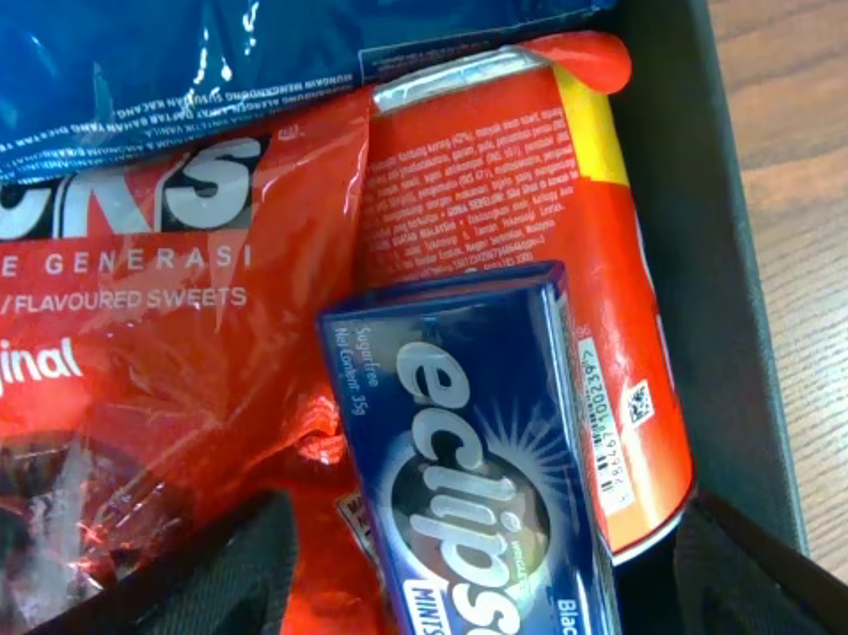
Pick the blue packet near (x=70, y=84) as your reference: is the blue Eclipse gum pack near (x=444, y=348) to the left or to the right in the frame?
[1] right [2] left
1
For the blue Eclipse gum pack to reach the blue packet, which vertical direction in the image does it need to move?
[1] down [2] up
2
